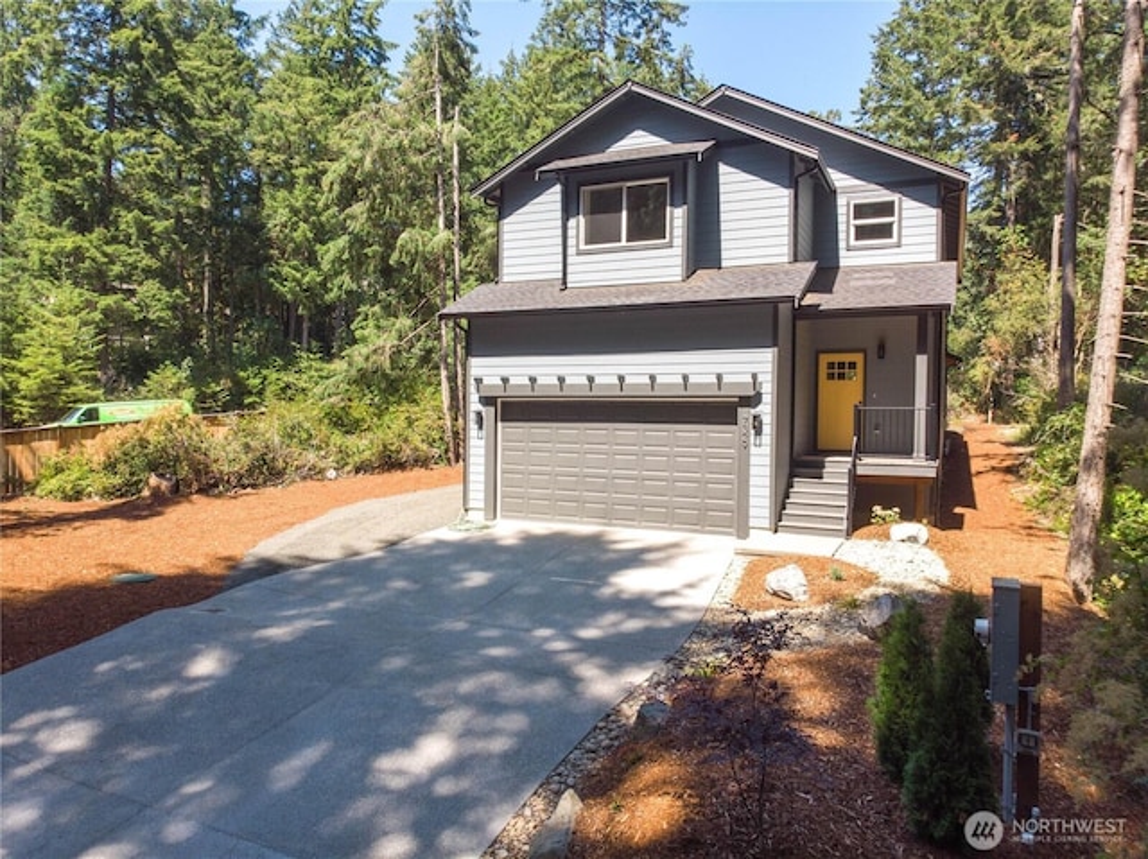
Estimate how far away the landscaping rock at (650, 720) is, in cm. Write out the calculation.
Opposite edges: (658, 699), (645, 735)
True size ~ 26.5 cm
Size in pixels = sqrt((658 - 645)**2 + (735 - 699)**2) = 38 px
Focal length ~ 690 px
Depth = focal length * true size / size in pixels = 690 * 26.5 / 38 = 481.2 cm
